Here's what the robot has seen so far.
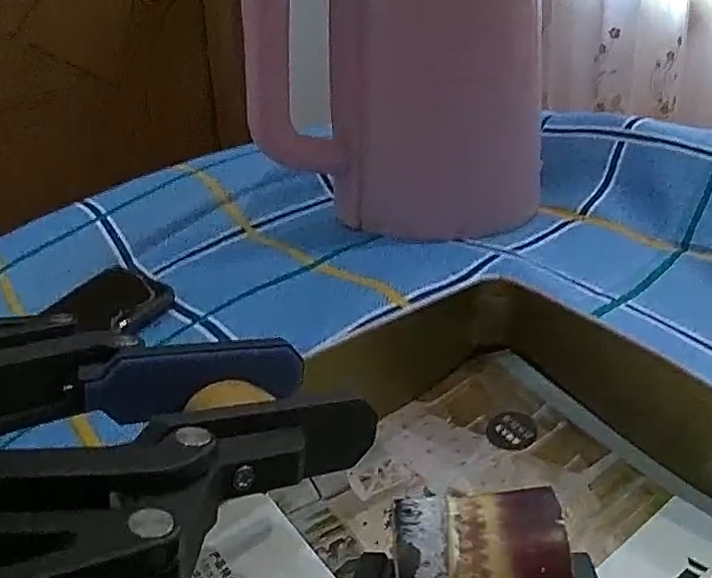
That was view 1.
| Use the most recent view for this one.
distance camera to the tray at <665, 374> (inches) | 7 |
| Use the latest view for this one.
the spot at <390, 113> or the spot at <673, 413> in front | spot at <673, 413> |
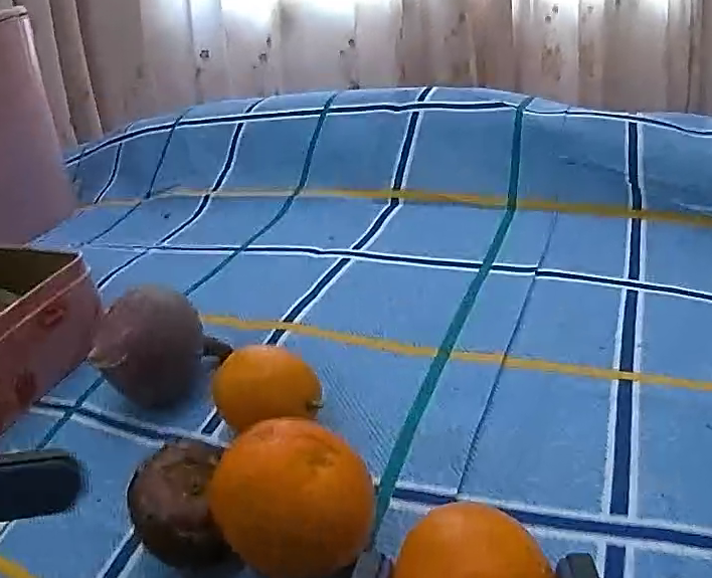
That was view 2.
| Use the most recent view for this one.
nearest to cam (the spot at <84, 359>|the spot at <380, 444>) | spot at <380, 444> |
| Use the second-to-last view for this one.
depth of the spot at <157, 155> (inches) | 40 |
